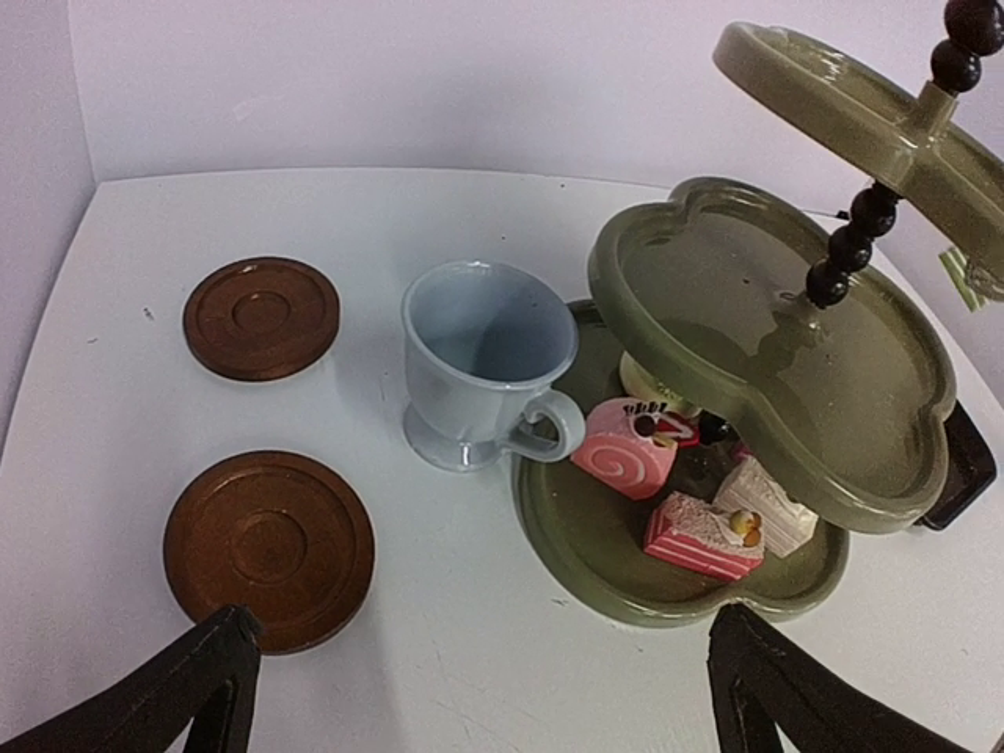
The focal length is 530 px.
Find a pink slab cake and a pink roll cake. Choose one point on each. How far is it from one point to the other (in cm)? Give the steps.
Pink slab cake: at (687, 534), depth: about 26.9 cm
Pink roll cake: at (632, 438), depth: about 28.7 cm
Difference in the image plane: about 6.0 cm
Depth difference = 28.7 - 26.9 = 1.8 cm
Straight-line distance = sqrt(difference in the image plane^2 + depth difference^2) = sqrt(6.0^2 + 1.8^2) = 6.3 cm
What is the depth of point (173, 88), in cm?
38.8
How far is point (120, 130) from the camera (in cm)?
39.7
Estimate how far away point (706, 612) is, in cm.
26.4
